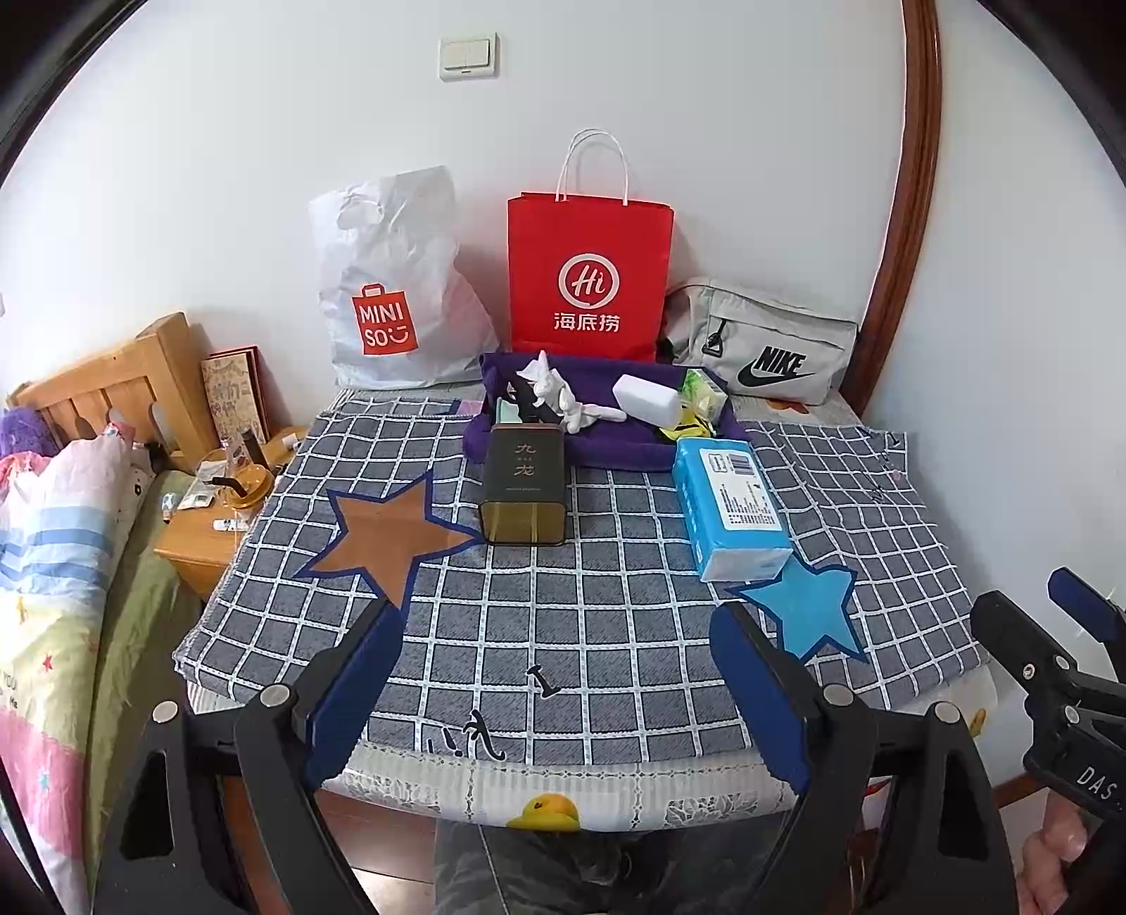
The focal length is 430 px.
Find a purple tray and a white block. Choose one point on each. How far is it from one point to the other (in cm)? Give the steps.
Purple tray: pixel (619, 454), depth ≈ 49.2 cm
White block: pixel (647, 400), depth ≈ 49.8 cm
Offset in the image plane ≈ 7.4 cm
Depth offset = 49.8 - 49.2 = 0.6 cm
Straight-line distance = √(offset in the image plane² + depth offset²) = √(7.4² + 0.6²) = 7.4 cm
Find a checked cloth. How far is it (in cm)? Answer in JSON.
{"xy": [619, 633], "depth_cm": 35.6}
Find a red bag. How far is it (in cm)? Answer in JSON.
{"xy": [590, 274], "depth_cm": 55.4}
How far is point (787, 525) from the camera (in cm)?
45.8
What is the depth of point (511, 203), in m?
0.48
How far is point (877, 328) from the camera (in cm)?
66.1
